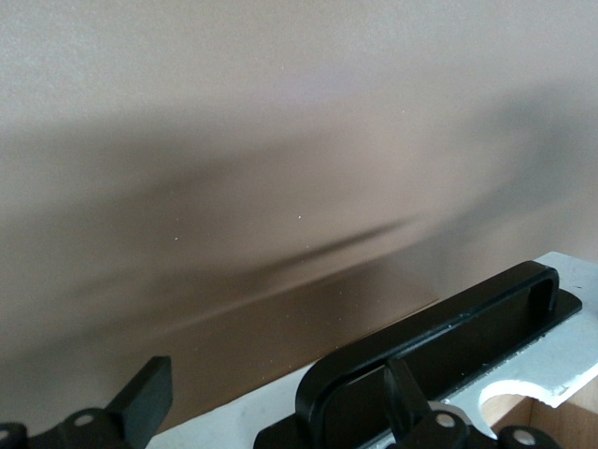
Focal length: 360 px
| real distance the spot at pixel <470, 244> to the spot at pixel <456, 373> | 28.3 cm |
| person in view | No |
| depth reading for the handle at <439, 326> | 17.2 cm |
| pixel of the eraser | Not in the image |
